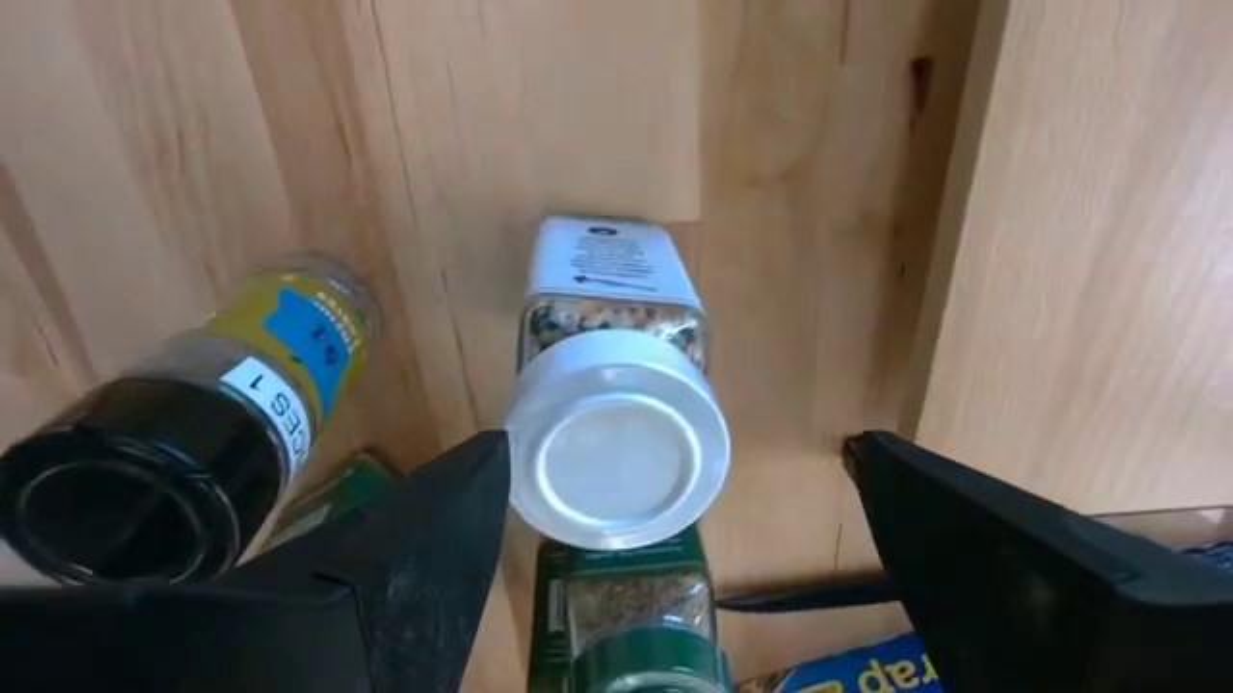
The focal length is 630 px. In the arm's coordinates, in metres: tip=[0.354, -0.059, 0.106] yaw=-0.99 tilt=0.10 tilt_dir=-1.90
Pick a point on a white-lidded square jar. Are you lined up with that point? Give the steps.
White-lidded square jar: at (617, 447)
Spot straight below the gripper: (681, 431)
Offset right in the image ≈ -0.012 m
Offset up in the image ≈ -0.003 m
Image right, in the arm's axes = (cos(yaw), sin(yaw)) = (cos(-0.99), sin(-0.99)) = (0.549, -0.836)
Image up, in the arm's axes = (-sin(yaw), cos(yaw)) = (0.836, 0.549)
Move = offset right · image right + offset up · image up = -0.012 · (0.549, -0.836) + (-0.003) · (0.836, 0.549) = (-0.009, 0.008) m
Goal = tip + move = (0.354, -0.059) + (-0.009, 0.008) = (0.345, -0.051) m
Length of the move = √((-0.009)² + 0.008²) = 0.012 m
Lined up (within 0.02 m)? 0.012 < 0.02, so yes
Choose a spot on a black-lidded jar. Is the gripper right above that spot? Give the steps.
Black-lidded jar: at (174, 453)
Spot straight below the gripper: (681, 431)
Offset right in the image ≈ -0.100 m
Offset up in the image ≈ -0.008 m
Image right, in the arm's axes = (cos(yaw), sin(yaw)) = (cos(-0.99), sin(-0.99)) = (0.549, -0.836)
Image up, in the arm's axes = (-sin(yaw), cos(yaw)) = (0.836, 0.549)
Move = offset right · image right + offset up · image up = -0.100 · (0.549, -0.836) + (-0.008) · (0.836, 0.549) = (-0.062, 0.079) m
Goal = tip + move = (0.354, -0.059) + (-0.062, 0.079) = (0.292, 0.020) m
Length of the move = √((-0.062)² + 0.079²) = 0.100 m
Lined up (within 0.02 m)? 0.100 ≥ 0.02, so no
